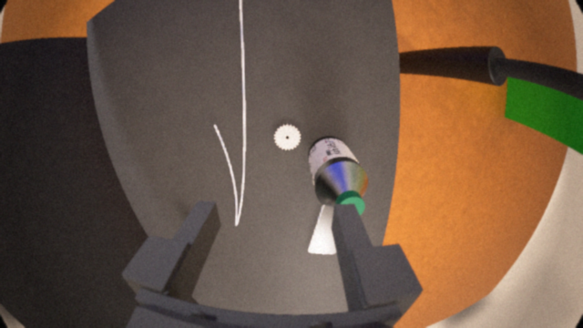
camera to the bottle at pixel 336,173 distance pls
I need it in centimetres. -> About 22.6 centimetres
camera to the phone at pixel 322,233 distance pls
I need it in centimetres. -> About 40.4 centimetres
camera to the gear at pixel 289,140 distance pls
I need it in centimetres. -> About 32.1 centimetres
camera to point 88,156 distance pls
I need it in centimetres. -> About 33.6 centimetres
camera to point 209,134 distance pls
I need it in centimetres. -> About 32.3 centimetres
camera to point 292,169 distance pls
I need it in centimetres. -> About 35.0 centimetres
